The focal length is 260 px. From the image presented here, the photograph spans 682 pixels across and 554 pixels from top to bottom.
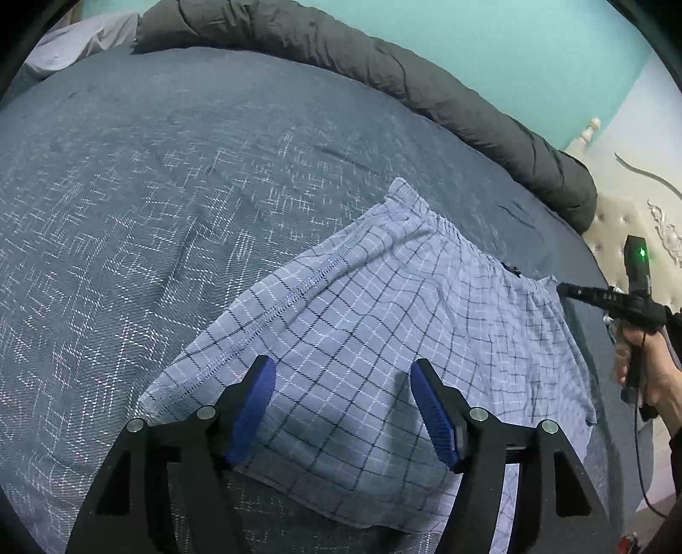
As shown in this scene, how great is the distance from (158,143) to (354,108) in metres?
0.324

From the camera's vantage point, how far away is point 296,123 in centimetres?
24.4

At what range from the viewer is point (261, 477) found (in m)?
0.085

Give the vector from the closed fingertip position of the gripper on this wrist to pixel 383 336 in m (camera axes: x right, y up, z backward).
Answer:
(0.023, 0.010, -0.007)

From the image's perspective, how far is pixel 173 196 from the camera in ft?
0.424

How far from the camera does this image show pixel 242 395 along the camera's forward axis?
8.0 centimetres

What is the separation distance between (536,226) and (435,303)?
54.5 centimetres

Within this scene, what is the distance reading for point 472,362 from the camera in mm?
153

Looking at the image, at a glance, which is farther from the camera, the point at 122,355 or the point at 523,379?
the point at 523,379

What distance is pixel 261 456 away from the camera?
9.0cm

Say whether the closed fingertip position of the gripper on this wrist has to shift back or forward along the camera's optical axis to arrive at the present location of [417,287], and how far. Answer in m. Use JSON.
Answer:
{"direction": "forward", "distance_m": 0.035}

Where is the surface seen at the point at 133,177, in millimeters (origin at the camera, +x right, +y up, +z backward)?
(-139, 76, -121)

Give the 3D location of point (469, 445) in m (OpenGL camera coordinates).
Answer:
(0.040, -0.048, -0.064)

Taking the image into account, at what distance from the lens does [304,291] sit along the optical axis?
0.132m

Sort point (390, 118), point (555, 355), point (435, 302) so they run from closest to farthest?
point (435, 302), point (555, 355), point (390, 118)

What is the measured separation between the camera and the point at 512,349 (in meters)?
0.179

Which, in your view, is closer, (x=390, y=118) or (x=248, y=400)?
(x=248, y=400)

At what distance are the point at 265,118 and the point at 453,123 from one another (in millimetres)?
605

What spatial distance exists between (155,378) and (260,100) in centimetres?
31.9

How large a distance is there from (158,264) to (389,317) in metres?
0.127

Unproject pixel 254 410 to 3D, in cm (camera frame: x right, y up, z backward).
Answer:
(-3.1, -4.2, -8.2)

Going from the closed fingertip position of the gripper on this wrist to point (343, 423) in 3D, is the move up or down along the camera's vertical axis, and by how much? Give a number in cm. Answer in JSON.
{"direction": "down", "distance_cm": 2.6}

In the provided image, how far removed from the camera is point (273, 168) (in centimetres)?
18.3

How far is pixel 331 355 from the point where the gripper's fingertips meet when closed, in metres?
0.010

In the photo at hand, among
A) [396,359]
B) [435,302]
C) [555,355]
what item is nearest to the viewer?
[396,359]

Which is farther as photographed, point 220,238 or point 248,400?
point 220,238

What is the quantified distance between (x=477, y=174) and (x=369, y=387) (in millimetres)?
523
